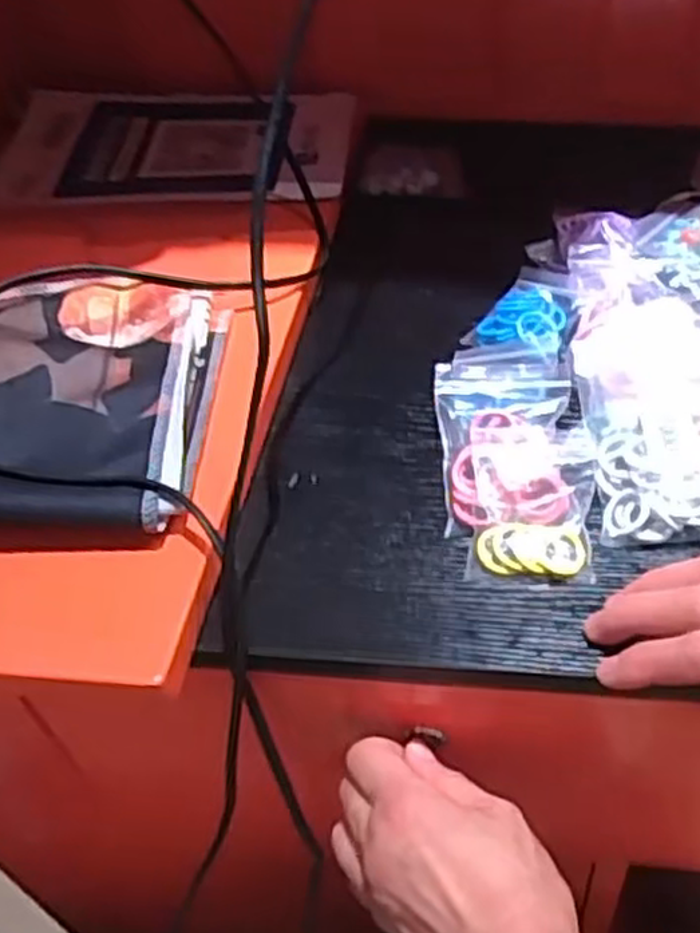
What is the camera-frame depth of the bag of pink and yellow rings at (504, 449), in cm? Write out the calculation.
Opposite edges: (505, 347), (530, 578)
True span across the line of sight: about 11.9 cm
Span in pixels = sqrt((530 - 505)^2 + (578 - 347)^2) = 232 px
Focal length: about 920 px
Distance = focal length * true span / span in pixels = 920 * 11.9 / 232 = 47.2 cm
